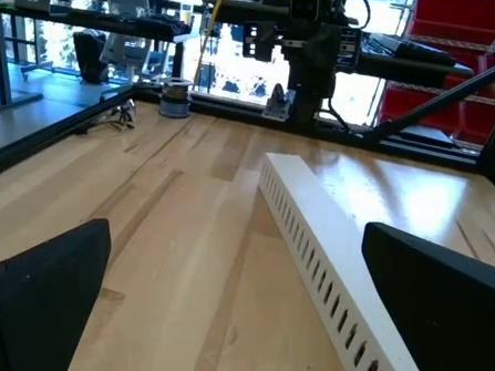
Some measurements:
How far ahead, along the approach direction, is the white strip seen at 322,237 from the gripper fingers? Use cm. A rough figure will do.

About 20cm, forward only.

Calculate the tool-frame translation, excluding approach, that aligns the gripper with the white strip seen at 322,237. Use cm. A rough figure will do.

The gripper should go 10cm to the right and 11cm down.

